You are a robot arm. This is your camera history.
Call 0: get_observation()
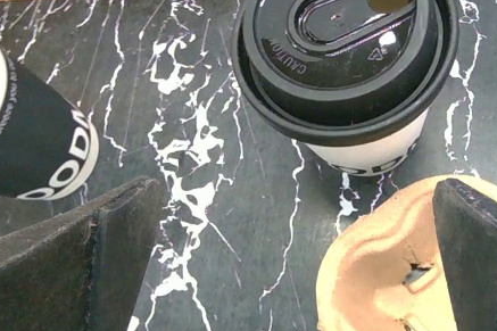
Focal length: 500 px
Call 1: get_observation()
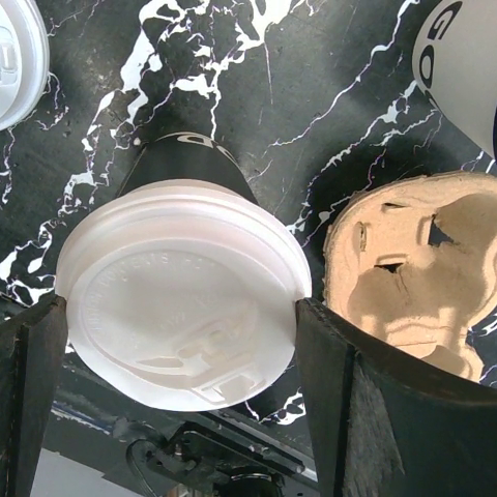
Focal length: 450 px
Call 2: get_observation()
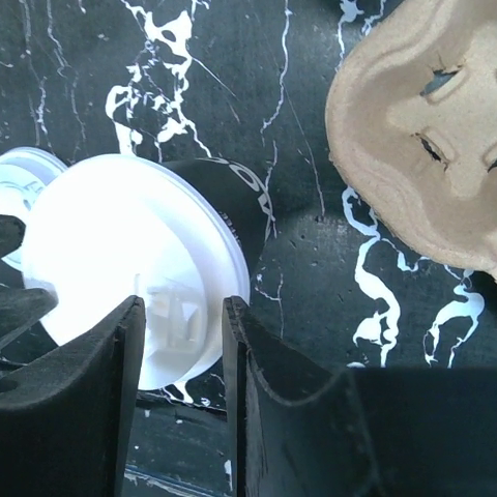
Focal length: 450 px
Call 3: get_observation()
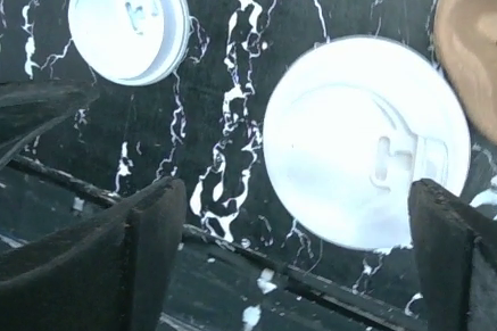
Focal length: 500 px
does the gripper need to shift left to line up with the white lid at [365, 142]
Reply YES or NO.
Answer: NO.
